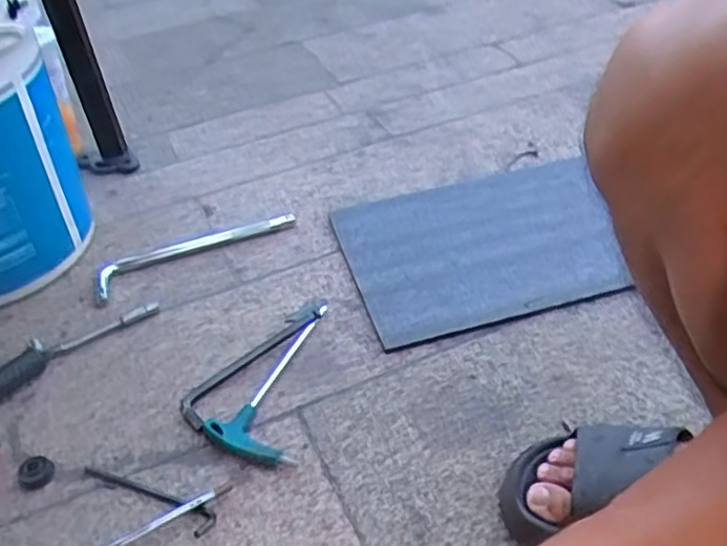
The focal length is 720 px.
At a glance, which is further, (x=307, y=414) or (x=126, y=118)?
(x=126, y=118)

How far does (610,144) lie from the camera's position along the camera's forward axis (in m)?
0.333

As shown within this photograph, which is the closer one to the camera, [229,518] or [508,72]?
[229,518]

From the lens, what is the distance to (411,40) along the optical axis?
127.4 cm

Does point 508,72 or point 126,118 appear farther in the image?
point 508,72

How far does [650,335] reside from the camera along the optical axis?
0.718 metres

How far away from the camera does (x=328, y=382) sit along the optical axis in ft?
2.319

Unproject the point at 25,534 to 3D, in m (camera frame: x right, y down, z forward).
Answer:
(-0.280, 0.217, 0.593)

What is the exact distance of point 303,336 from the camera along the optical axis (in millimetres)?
742

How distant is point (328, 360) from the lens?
0.724m

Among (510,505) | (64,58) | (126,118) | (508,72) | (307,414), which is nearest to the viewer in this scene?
(510,505)

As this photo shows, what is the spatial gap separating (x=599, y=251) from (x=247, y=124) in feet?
1.798

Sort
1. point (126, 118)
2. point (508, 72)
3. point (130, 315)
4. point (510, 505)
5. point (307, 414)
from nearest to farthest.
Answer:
point (510, 505)
point (307, 414)
point (130, 315)
point (126, 118)
point (508, 72)

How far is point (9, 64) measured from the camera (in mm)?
682

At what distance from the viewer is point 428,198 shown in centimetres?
91.8

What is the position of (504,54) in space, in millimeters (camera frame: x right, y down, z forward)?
(239, -371, 1216)

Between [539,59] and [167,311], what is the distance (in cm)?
75.5

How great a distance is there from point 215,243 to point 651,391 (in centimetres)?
51.3

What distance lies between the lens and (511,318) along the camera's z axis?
0.749m

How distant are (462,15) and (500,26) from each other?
0.321ft

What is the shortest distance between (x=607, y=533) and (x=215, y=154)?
840 mm

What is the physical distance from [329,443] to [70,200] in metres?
0.445

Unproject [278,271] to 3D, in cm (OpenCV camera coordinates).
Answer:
(-9.9, -0.2, 83.3)
